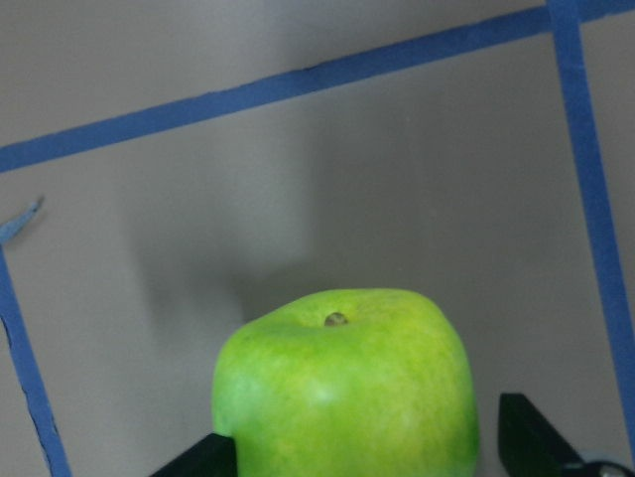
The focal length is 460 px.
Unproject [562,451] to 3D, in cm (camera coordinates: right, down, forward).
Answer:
(5.8, 5.2, 11.1)

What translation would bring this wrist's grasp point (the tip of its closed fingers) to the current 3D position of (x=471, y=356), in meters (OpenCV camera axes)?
(0.047, -0.012, 0.020)

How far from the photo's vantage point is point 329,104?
0.172 meters

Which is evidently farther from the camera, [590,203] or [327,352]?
[590,203]

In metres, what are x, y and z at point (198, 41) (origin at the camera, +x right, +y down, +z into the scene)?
(-0.046, -0.073, 0.171)

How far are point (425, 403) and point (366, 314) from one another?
0.109 feet

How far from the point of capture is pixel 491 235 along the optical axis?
175 mm

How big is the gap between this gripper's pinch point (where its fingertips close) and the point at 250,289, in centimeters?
5.9

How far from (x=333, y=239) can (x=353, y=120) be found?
0.046 m

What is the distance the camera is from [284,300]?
0.595 feet

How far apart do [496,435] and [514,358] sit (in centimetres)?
3.3

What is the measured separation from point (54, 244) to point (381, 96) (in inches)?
5.55

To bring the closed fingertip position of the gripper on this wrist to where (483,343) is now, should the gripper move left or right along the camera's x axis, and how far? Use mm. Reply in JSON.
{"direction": "right", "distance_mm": 52}

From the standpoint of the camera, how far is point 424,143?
17.2cm

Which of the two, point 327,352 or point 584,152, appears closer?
point 327,352

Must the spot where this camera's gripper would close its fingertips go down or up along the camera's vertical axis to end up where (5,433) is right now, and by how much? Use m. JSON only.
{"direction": "down", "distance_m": 0.025}

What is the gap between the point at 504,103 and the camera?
0.169 metres

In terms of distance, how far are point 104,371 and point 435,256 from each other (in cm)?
14.1

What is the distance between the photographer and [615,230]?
0.173 meters

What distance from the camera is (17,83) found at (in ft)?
0.579

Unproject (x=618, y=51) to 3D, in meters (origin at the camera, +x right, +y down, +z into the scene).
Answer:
(0.108, -0.068, 0.165)

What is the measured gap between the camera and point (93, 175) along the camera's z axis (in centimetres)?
17.9

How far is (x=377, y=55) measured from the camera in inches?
6.65

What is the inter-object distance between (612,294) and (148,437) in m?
0.194
